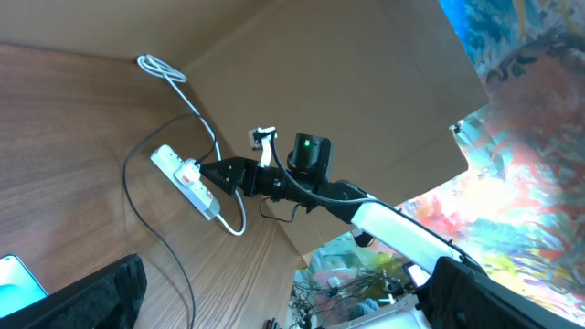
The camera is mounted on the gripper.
So how far away from us is the surface at (391, 285) in this picture? Roughly is fine.
Answer: Roughly 2.5 m.
Depth of the surface at (558, 16) from the viewer? Roughly is fine.
Answer: It's about 2.0 m away.
What is the Euclidean distance between the surface at (558, 16) and the surface at (571, 83)? Roughly is fine.
Answer: About 0.5 m, straight-line.
Quick one: depth of the surface at (26, 126)? Roughly is fine.
Answer: I'd estimate 0.4 m.
Distance of the surface at (221, 164) from the lens? Roughly is fine.
Answer: 0.5 m from the camera.
Does the surface at (467, 87) appear deeper in the image than the surface at (571, 83)?
Answer: no
How far apart are the surface at (391, 285) and the surface at (221, 164) in real space, point to point? Roughly is fine.
Answer: Around 2.4 m, point to point.
